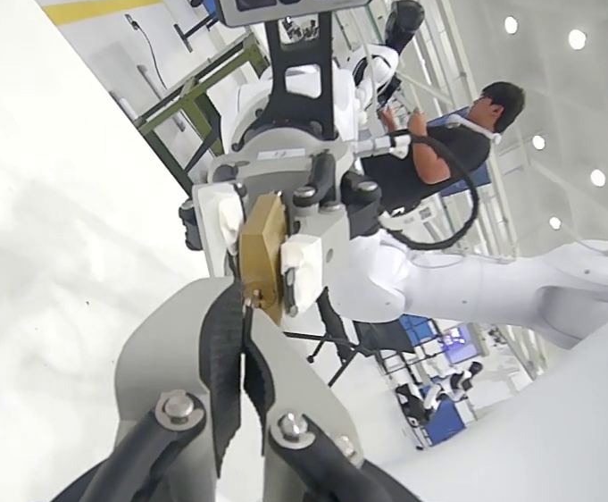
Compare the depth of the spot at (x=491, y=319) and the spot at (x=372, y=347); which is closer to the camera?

The spot at (x=491, y=319) is in front.

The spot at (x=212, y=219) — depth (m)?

The spot at (x=212, y=219) sits about 0.141 m away.

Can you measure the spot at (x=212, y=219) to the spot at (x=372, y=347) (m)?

About 2.833 m.

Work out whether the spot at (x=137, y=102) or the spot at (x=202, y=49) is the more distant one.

The spot at (x=202, y=49) lies farther out.

